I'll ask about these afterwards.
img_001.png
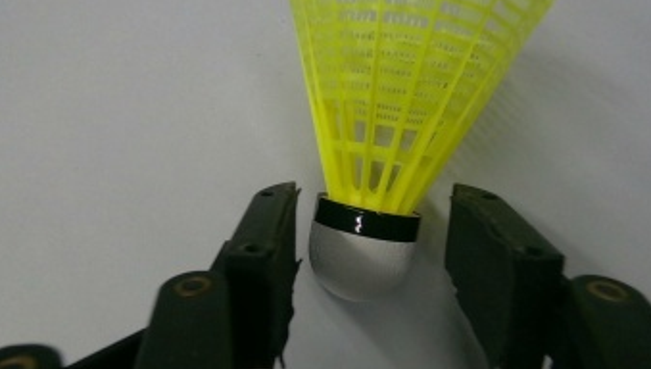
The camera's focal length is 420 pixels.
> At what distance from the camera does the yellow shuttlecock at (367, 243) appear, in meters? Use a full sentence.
From the viewpoint of this photo, the yellow shuttlecock at (367, 243) is 0.082 m away.
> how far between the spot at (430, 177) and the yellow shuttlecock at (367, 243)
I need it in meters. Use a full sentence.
distance from the spot at (430, 177) to the yellow shuttlecock at (367, 243) is roughly 0.019 m
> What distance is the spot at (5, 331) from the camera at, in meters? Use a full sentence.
In this image, the depth of the spot at (5, 331) is roughly 0.132 m.
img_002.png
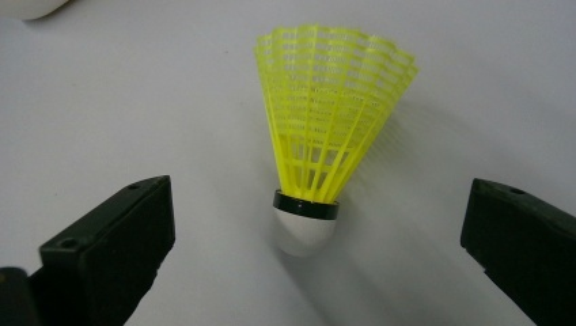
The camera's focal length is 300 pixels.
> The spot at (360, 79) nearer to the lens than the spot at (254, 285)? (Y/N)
Y
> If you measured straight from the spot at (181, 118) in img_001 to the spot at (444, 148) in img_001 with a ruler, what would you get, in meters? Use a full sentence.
The real-world distance between the spot at (181, 118) in img_001 and the spot at (444, 148) in img_001 is approximately 0.093 m.
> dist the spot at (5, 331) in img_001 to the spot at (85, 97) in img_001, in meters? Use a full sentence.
The distance separating the spot at (5, 331) in img_001 and the spot at (85, 97) in img_001 is roughly 0.081 m.
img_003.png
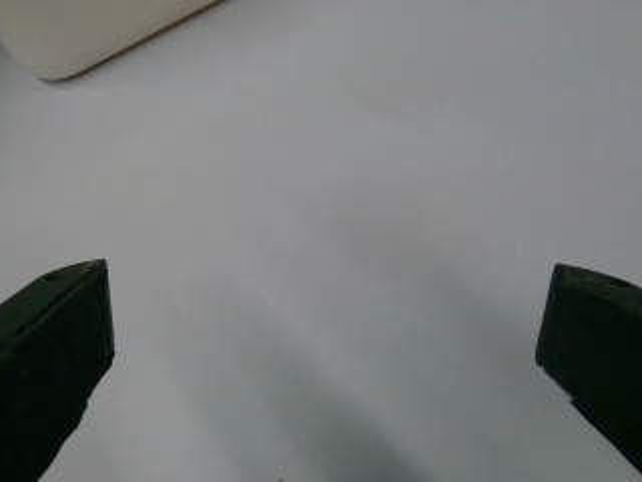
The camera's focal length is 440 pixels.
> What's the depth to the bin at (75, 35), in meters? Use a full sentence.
The range from the camera to the bin at (75, 35) is 0.298 m.
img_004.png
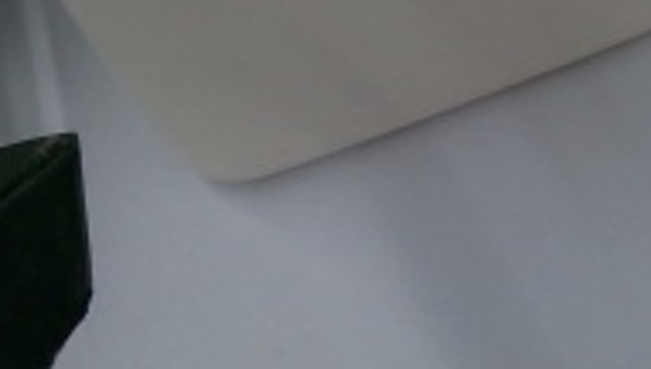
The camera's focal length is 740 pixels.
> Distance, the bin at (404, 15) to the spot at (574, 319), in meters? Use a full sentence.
The segment joining the bin at (404, 15) and the spot at (574, 319) has a length of 0.123 m.
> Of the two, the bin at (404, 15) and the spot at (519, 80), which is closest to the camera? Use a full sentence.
The bin at (404, 15) and the spot at (519, 80) differ in depth, and the closer of them is the bin at (404, 15).
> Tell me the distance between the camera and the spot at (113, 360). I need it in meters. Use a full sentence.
Relative to the camera, the spot at (113, 360) sits at a depth of 0.279 m.
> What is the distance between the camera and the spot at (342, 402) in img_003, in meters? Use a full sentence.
The camera is separated from the spot at (342, 402) in img_003 by 0.161 m.
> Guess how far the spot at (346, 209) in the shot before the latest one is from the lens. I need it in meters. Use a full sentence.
The spot at (346, 209) in the shot before the latest one sits 0.216 m from the camera.
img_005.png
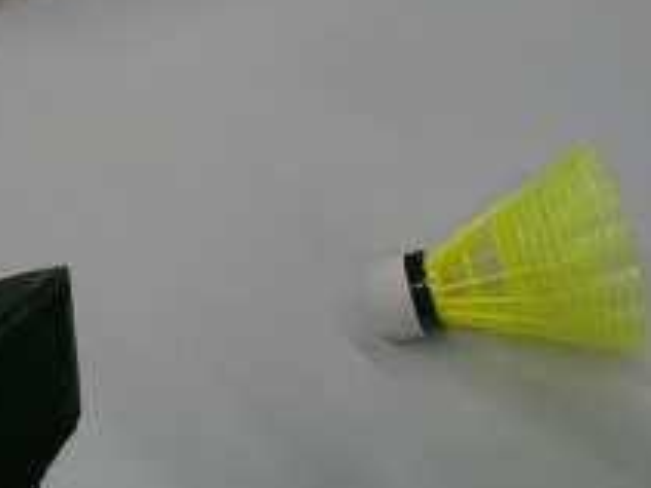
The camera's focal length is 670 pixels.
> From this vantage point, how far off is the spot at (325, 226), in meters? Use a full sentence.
From the viewpoint of this photo, the spot at (325, 226) is 0.249 m away.
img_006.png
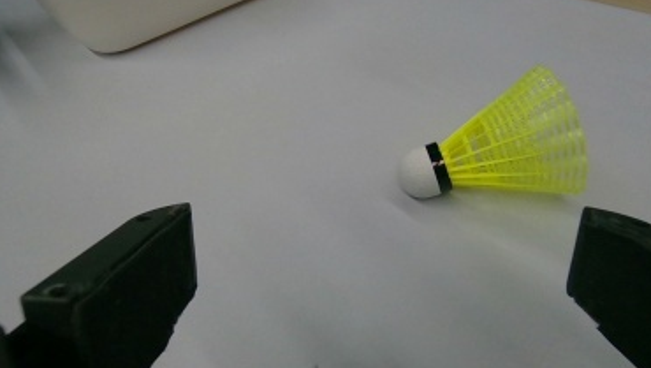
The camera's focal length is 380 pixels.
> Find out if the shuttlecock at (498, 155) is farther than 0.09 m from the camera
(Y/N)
Y
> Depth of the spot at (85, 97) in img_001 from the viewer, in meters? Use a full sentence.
From where the picture was taken, the spot at (85, 97) in img_001 is about 0.150 m away.
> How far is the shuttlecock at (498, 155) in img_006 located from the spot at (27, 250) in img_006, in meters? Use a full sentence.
The segment joining the shuttlecock at (498, 155) in img_006 and the spot at (27, 250) in img_006 has a length of 0.245 m.
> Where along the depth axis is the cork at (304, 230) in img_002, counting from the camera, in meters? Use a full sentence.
In camera coordinates, the cork at (304, 230) in img_002 has a depth of 0.111 m.
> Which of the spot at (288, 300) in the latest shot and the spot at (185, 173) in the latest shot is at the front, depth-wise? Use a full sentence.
Comparing the spot at (288, 300) in the latest shot with the spot at (185, 173) in the latest shot, the nearer to the camera is the spot at (288, 300) in the latest shot.
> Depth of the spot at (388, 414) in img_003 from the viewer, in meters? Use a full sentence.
Measured from the camera, the spot at (388, 414) in img_003 is 0.157 m away.
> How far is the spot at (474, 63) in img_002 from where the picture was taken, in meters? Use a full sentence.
From where the picture was taken, the spot at (474, 63) in img_002 is about 0.141 m away.
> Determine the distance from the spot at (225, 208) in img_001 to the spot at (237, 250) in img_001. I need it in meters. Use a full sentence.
Going straight from the spot at (225, 208) in img_001 to the spot at (237, 250) in img_001 covers 0.062 m.
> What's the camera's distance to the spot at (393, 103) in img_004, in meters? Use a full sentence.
The z-distance from the camera to the spot at (393, 103) in img_004 is 0.274 m.
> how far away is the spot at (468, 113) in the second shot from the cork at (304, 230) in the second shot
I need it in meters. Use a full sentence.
The cork at (304, 230) in the second shot and the spot at (468, 113) in the second shot sit about 0.092 m from each other.
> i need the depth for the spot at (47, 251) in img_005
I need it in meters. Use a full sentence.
The z-distance from the camera to the spot at (47, 251) in img_005 is 0.250 m.
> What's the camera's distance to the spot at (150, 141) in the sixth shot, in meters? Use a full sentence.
The camera's distance to the spot at (150, 141) in the sixth shot comes out to 0.259 m.
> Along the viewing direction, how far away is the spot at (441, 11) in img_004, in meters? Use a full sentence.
The spot at (441, 11) in img_004 appears at a camera distance of 0.233 m.
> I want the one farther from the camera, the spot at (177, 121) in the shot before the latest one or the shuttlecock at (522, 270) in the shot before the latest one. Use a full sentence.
Seen from the camera, of the spot at (177, 121) in the shot before the latest one and the shuttlecock at (522, 270) in the shot before the latest one the further one is the spot at (177, 121) in the shot before the latest one.
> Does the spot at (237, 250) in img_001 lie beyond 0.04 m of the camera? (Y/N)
Y
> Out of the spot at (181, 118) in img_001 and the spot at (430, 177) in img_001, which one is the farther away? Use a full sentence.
Between the spot at (430, 177) in img_001 and the spot at (181, 118) in img_001, the one that lies farther from the camera is the spot at (181, 118) in img_001.
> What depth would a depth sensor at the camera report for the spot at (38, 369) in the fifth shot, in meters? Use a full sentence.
Relative to the camera, the spot at (38, 369) in the fifth shot sits at a depth of 0.080 m.
